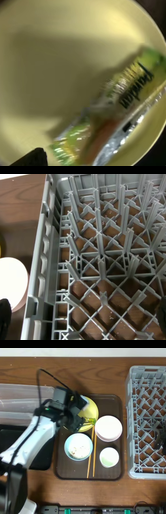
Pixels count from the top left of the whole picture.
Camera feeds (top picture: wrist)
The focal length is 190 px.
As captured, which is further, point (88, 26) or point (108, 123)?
point (88, 26)

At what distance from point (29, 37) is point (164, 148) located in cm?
17.4

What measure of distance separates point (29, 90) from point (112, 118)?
0.292 ft

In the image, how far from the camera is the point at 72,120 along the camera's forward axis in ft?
0.611

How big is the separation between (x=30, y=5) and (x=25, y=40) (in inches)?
1.36

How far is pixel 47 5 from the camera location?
186 millimetres

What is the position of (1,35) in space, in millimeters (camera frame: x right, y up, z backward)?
(-77, 45, -191)

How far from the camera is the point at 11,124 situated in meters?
0.189

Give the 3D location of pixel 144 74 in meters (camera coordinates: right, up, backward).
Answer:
(0.054, 0.007, -0.159)

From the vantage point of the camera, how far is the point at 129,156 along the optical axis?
0.160 m

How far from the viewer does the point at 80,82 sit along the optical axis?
18.9 cm

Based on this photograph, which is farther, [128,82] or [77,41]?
[77,41]

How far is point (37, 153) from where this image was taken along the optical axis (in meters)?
0.090

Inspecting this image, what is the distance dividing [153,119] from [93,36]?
0.325ft

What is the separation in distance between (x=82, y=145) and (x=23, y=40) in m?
0.119

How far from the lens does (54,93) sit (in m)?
0.192

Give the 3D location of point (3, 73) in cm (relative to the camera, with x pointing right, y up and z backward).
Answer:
(-7.7, 1.0, -19.7)

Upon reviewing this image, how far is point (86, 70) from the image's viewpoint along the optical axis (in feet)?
0.621

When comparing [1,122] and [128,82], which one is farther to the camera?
[1,122]

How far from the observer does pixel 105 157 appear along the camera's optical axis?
0.500ft

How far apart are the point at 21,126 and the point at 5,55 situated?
7.1cm
